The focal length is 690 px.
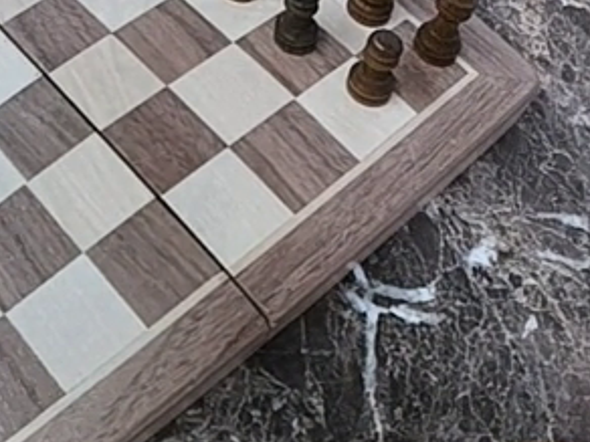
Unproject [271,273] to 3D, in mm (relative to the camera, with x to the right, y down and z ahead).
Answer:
(-7, 15, 203)

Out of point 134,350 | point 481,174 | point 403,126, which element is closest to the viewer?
point 134,350

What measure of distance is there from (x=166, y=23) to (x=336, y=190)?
85 mm

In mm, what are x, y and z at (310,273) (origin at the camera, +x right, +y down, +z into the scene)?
(4, 15, 205)

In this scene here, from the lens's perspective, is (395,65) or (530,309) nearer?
(395,65)

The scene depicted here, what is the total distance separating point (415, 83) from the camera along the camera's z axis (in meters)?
0.240

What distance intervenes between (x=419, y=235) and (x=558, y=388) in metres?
0.074

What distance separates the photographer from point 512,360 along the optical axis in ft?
0.761

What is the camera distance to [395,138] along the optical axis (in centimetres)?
22.9

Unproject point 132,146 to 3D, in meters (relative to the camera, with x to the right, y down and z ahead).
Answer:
(-0.051, -0.024, 0.214)

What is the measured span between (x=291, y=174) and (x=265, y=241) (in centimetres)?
2.4

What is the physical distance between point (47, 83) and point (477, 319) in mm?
168

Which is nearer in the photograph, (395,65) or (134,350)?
(134,350)

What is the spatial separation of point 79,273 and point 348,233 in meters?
0.082

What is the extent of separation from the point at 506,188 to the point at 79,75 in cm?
16.1

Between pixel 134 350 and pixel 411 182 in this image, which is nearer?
pixel 134 350

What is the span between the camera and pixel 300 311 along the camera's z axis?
0.702 feet

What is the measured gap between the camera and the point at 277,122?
22.5 centimetres

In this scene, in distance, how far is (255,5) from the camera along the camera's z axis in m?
0.245

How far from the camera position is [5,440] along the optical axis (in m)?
0.172

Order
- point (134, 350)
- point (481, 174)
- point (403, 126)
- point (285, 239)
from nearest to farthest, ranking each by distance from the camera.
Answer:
point (134, 350)
point (285, 239)
point (403, 126)
point (481, 174)

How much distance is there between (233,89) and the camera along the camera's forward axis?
0.228 metres

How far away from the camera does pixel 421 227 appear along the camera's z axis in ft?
0.809
